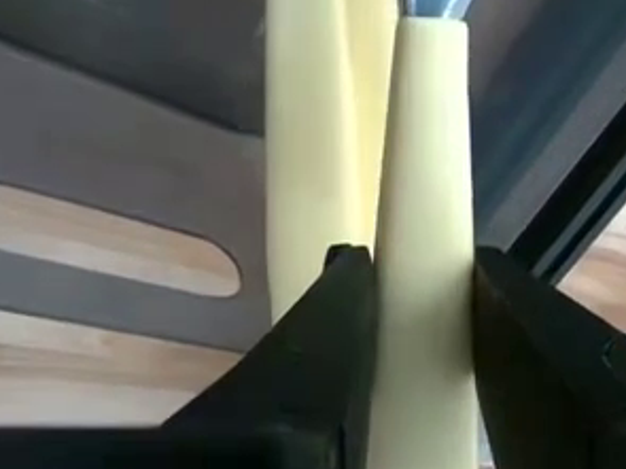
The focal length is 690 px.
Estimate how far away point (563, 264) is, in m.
0.27
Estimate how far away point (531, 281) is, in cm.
9.5
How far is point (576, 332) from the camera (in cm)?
7.8
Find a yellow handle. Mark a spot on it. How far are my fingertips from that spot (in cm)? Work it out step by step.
Where the fingertips would meet: pixel (436, 284), depth: about 10.9 cm
Yellow handle: pixel (423, 423), depth: about 9.7 cm
Ahead = object depth - fingertip depth = 9.7 - 10.9 = -1.2 cm
Right of the fingertips: about -0.3 cm
Down from the fingertips: about 1.8 cm
Total distance = sqrt(ahead^2 + right^2 + down^2) = sqrt((-1.2)^2 + (-0.3)^2 + 1.8^2) = 2.2 cm
